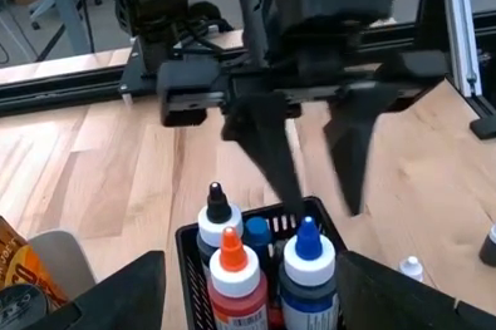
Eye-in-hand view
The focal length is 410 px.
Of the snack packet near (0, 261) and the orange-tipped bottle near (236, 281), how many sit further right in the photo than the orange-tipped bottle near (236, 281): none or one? None.
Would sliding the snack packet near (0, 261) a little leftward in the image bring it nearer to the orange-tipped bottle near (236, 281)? No.
